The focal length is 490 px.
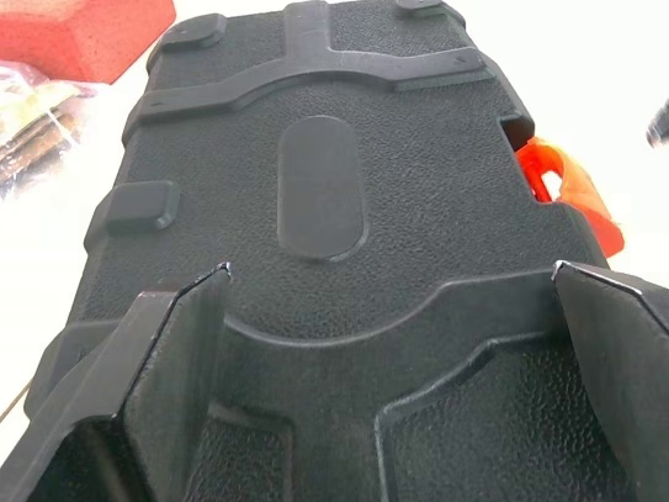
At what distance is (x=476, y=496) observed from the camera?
0.082m

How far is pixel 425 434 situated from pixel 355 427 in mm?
13

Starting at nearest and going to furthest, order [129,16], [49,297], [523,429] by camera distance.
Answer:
[523,429] → [49,297] → [129,16]

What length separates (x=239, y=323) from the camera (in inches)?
4.17

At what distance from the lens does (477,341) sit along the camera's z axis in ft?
0.317

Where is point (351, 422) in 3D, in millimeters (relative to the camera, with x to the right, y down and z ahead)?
(3, 32, 90)

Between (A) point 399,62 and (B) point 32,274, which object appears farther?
(B) point 32,274

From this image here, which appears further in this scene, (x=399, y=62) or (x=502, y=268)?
(x=399, y=62)

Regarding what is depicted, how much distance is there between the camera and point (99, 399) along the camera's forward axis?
0.060m

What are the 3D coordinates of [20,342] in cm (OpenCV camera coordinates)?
(-11.1, 3.2, 17.4)

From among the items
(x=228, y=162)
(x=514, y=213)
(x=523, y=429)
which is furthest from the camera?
(x=228, y=162)

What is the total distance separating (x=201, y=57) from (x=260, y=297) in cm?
12.3

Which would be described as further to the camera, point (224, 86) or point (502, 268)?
point (224, 86)

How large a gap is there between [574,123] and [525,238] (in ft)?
0.497

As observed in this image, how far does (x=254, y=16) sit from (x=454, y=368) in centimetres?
17.7

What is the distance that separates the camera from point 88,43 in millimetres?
282

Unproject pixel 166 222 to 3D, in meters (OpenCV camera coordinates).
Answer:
(-0.045, -0.008, 0.132)

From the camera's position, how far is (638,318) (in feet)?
0.230

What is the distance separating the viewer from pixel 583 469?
8.1 centimetres

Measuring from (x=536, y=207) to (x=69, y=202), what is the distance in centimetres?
19.7

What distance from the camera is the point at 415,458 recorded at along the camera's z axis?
86 mm

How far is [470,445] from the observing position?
87 millimetres

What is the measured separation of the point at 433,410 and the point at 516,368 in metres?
0.019
